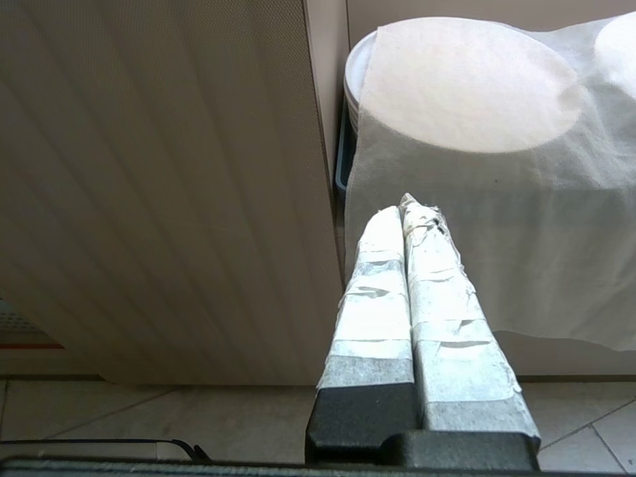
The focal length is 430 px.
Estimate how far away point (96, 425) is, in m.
0.70
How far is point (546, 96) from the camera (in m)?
0.41
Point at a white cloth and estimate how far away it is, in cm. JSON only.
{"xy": [614, 206], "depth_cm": 37.6}
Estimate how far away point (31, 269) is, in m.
0.45
